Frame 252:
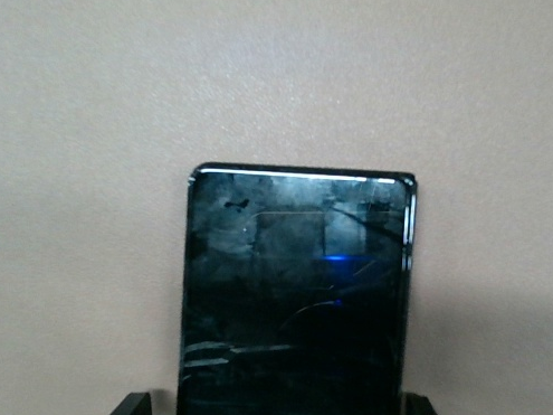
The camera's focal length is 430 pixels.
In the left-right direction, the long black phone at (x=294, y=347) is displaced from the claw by 0.5 centimeters to the right.
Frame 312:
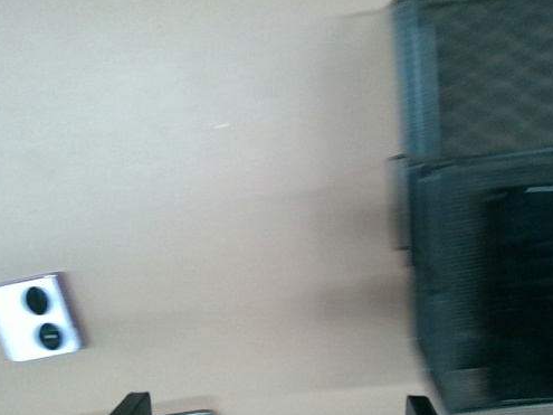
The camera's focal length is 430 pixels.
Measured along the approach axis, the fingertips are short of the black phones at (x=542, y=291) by 13.8 centimeters.
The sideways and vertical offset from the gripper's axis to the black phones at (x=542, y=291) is 17.4 centimeters to the right and 1.4 centimeters up.
